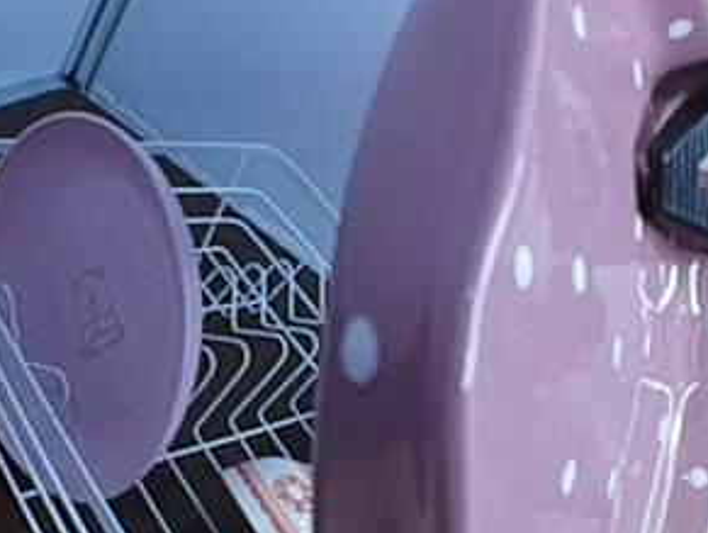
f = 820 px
the plain pink plate at (88, 303) camera distance - 16.0 inches
the surface at (495, 66) camera range - 3.1 inches
depth order the surface at (139, 429) vs the surface at (645, 20) - farther - the surface at (139, 429)
viewer distance to the surface at (324, 3) - 29.4 inches
range the plain pink plate at (88, 303) to the surface at (458, 91) - 14.2 inches
additional distance the surface at (166, 115) beyond the surface at (655, 407) - 25.4 inches
depth to the surface at (458, 91) - 3.1 inches
